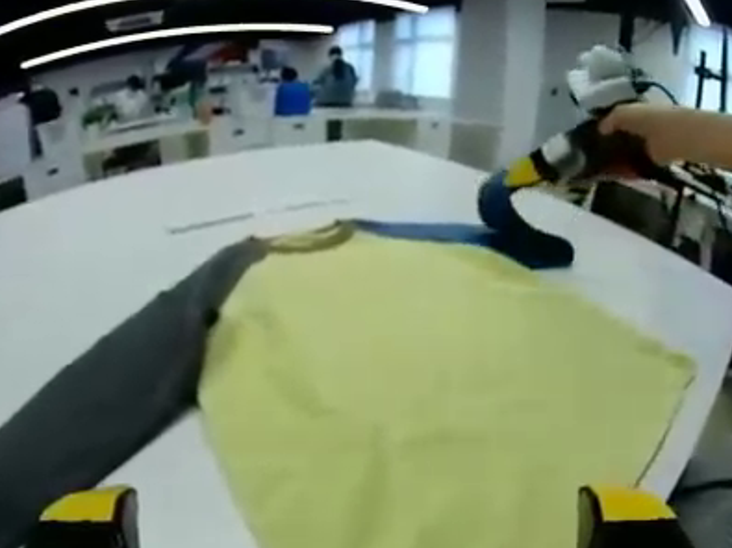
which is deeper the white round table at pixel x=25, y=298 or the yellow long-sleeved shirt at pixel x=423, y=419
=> The white round table is farther.
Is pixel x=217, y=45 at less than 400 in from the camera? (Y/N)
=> Y
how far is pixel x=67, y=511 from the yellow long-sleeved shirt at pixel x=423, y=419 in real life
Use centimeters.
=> Close to 19.8 cm.
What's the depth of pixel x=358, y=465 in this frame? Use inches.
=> I'd say 7.5 in.
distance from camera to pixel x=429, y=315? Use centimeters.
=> It's roughly 33.1 cm from the lens.
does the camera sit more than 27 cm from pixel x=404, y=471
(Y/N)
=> N
